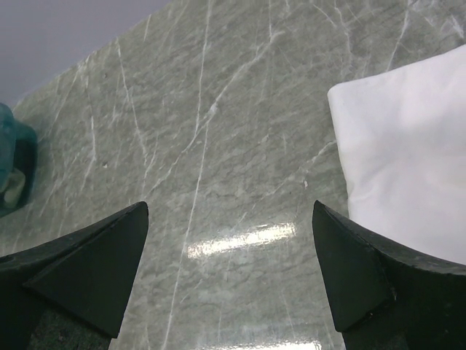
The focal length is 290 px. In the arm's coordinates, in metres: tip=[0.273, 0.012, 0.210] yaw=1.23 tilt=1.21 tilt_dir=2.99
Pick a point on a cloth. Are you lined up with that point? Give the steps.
Cloth: at (398, 118)
Going straight down, the gripper lands at: (319, 236)
Gap right in the picture ≈ 0.095 m
Gap up in the picture ≈ 0.109 m
Picture right, in the arm's axes = (cos(yaw), sin(yaw)) = (cos(1.23), sin(1.23)) = (0.334, 0.942)
Picture up, in the arm's axes = (-sin(yaw), cos(yaw)) = (-0.942, 0.334)
Move = gap right · picture right + gap up · picture up = 0.095 · (0.334, 0.942) + 0.109 · (-0.942, 0.334) = (-0.071, 0.126) m
Target = tip + move = (0.273, 0.012) + (-0.071, 0.126) = (0.202, 0.138) m
Distance to move = √((-0.071)² + 0.126²) = 0.145 m
Lined up (within 0.02 m)? 0.145 ≥ 0.02, so no
